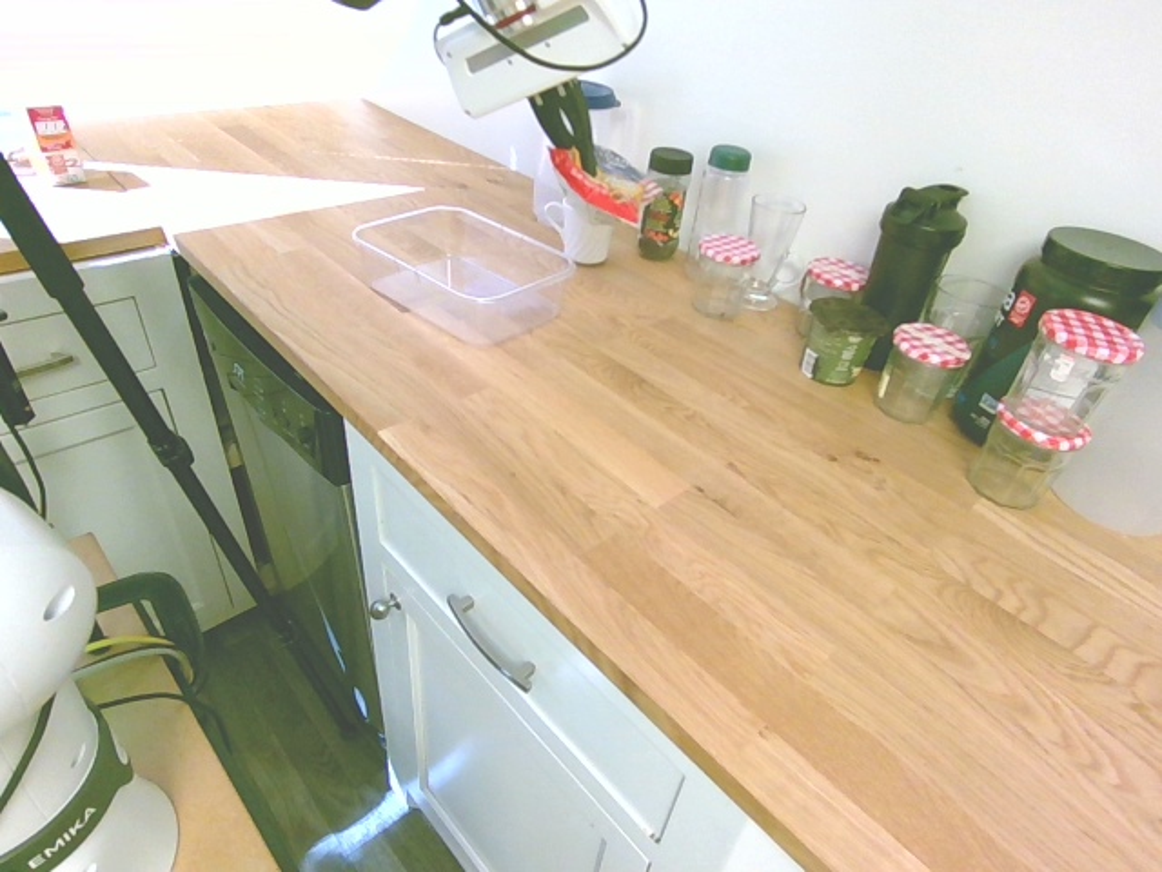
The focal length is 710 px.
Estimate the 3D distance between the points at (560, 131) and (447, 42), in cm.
13.5
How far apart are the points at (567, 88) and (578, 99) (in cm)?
1.7
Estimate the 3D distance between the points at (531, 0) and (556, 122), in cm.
10.9
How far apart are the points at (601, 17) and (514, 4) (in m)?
0.080
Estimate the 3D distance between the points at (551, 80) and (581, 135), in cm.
5.8
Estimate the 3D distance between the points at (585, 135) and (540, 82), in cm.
6.6
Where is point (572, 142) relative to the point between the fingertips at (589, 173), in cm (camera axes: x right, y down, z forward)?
-1.7, -2.1, -2.9
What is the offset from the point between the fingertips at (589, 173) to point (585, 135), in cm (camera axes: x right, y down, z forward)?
-0.4, -2.7, -3.2
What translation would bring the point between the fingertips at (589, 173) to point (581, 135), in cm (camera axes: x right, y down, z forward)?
-0.8, -2.4, -3.8
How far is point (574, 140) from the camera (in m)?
0.718
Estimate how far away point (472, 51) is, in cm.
69.1
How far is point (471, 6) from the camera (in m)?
0.643
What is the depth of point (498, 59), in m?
0.686
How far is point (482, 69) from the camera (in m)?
0.697
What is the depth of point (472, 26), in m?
0.675
